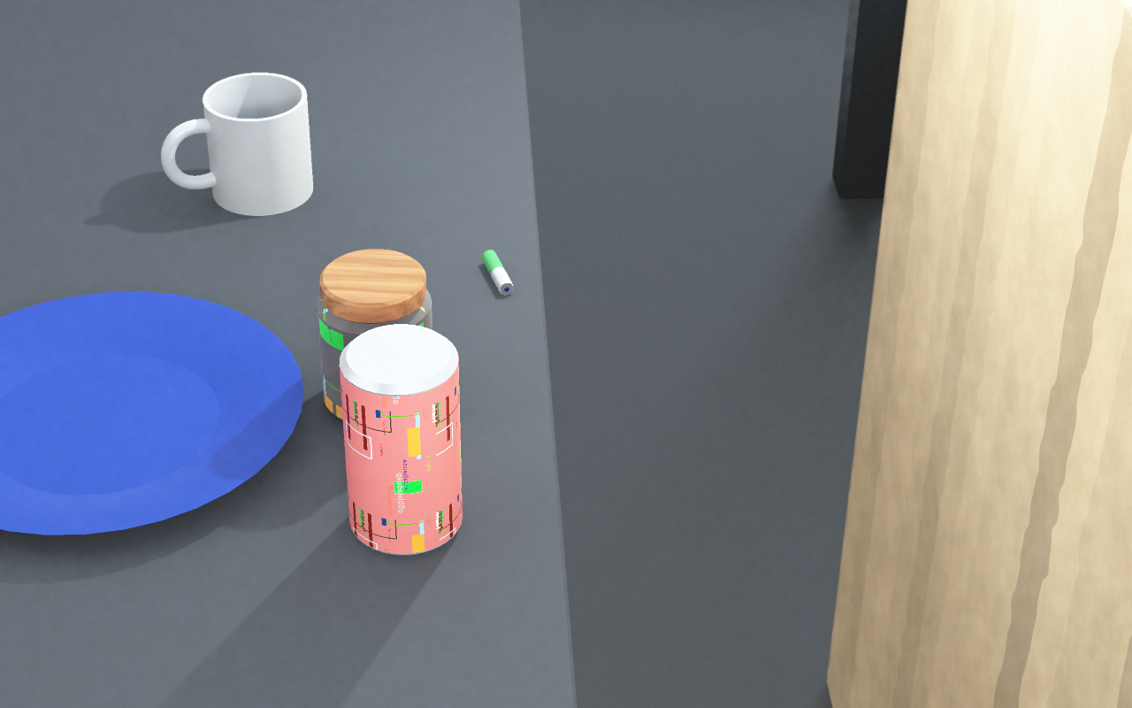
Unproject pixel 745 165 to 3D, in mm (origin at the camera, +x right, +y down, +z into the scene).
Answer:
(297, -310, 3298)

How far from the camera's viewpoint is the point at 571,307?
9.677 feet

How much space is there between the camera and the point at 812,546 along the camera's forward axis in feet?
8.25

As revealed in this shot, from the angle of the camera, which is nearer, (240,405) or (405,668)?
(405,668)

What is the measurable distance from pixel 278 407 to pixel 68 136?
423 millimetres

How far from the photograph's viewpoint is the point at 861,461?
82.08 inches

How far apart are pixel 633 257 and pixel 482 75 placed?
56.39 inches

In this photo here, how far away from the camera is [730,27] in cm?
371.9

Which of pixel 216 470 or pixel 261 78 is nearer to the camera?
pixel 216 470

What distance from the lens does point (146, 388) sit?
1.28 meters

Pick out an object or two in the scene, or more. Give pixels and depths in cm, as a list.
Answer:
- mug [250,150]: 142.7 cm
- can [401,438]: 109.9 cm

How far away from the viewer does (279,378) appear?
49.92 inches

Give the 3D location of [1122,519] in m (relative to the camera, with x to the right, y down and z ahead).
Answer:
(0.351, 0.104, 1.258)

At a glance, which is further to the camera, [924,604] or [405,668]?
[924,604]

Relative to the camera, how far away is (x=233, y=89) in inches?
57.96

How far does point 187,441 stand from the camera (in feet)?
4.04

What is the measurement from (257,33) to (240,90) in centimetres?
24.2

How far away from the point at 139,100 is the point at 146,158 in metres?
0.10
